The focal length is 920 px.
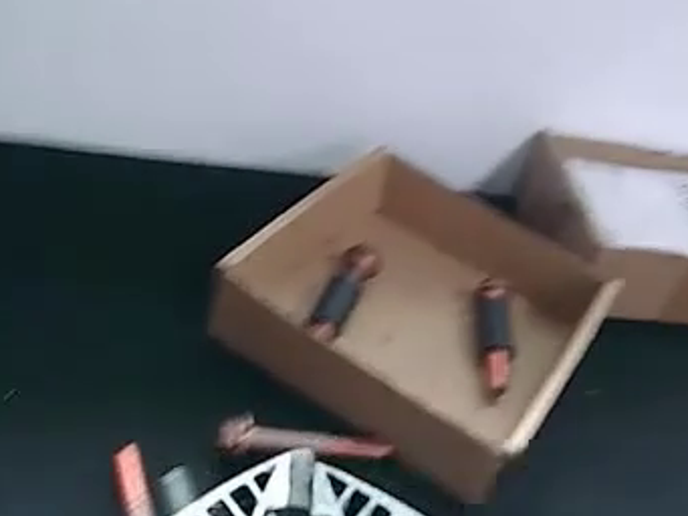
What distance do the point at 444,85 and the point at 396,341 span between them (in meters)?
0.178

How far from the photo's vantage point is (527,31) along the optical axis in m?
0.562

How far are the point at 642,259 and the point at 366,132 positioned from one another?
0.186m

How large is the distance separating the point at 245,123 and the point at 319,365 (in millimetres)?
192

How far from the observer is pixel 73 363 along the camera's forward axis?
0.400 m

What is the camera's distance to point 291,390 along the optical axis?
435 millimetres

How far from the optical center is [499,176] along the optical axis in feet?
2.067

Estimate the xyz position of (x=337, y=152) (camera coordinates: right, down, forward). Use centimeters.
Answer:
(-0.4, -6.6, 58.3)

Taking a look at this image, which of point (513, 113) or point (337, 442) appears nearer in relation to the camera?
point (337, 442)

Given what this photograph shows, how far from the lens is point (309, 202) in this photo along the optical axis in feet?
1.594

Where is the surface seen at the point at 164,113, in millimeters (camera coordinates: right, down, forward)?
(-102, -82, 537)

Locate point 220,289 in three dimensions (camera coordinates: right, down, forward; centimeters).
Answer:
(-5.8, 1.5, 43.2)

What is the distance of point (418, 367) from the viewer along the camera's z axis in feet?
1.541

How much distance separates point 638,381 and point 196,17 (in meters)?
0.318

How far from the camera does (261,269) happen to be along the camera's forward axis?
1.505 feet

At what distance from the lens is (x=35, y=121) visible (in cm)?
52.0

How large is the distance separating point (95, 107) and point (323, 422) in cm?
22.7

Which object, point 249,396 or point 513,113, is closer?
point 249,396

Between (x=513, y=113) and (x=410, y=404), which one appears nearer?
(x=410, y=404)

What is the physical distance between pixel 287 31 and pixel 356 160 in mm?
101

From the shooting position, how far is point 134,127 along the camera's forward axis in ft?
1.764
